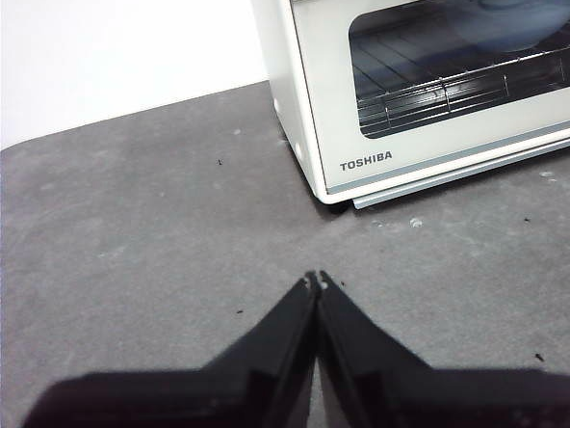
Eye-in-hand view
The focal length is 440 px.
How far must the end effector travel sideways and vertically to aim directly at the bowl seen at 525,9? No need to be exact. 145 millimeters to the right and 87 millimeters up to line up with the bowl seen at 525,9.
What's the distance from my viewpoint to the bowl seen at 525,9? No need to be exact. It's roughly 307 millimeters from the lens.
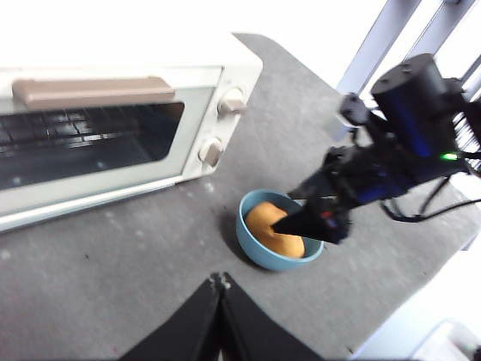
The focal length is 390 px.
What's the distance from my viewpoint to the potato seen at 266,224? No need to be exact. It's roughly 503 millimeters from the lens.
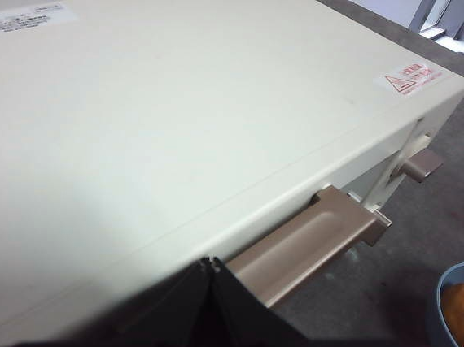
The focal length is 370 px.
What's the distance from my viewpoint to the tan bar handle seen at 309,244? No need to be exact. It's roughly 162 millimeters from the lens.
